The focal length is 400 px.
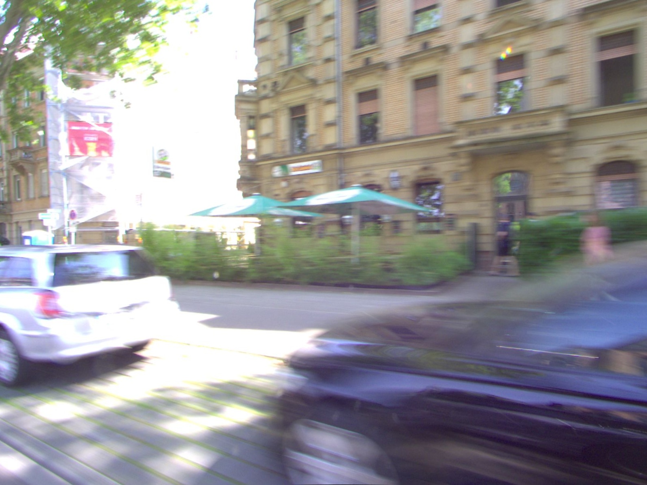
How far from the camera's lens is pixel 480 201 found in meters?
14.0

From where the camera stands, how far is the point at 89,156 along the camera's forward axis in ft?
85.3

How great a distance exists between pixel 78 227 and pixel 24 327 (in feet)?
82.7

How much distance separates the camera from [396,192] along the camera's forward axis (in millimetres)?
15858

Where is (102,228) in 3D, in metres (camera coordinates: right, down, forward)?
(-14.25, -0.87, 26.27)

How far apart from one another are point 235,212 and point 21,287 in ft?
32.9

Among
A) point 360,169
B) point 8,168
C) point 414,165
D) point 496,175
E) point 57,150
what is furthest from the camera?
point 8,168

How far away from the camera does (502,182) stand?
1401cm

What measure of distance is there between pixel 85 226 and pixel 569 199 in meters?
26.8

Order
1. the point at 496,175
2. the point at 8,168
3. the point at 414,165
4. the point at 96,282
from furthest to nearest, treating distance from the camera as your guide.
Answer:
the point at 8,168, the point at 414,165, the point at 496,175, the point at 96,282

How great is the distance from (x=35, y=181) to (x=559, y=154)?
1426 inches

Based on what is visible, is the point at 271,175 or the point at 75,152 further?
the point at 75,152

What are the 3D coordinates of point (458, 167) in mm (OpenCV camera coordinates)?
(4997, -2656, 14508)

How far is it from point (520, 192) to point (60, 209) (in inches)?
926

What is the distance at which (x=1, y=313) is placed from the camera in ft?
14.3

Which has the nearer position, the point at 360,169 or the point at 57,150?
the point at 360,169

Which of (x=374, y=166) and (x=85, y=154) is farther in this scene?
(x=85, y=154)

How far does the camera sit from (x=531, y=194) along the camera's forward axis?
13.3m

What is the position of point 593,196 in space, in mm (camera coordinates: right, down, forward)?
(8649, -1410, 12413)

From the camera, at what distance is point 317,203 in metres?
12.5

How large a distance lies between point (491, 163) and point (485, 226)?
214cm

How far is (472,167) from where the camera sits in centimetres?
1400

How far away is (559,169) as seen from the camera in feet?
41.3
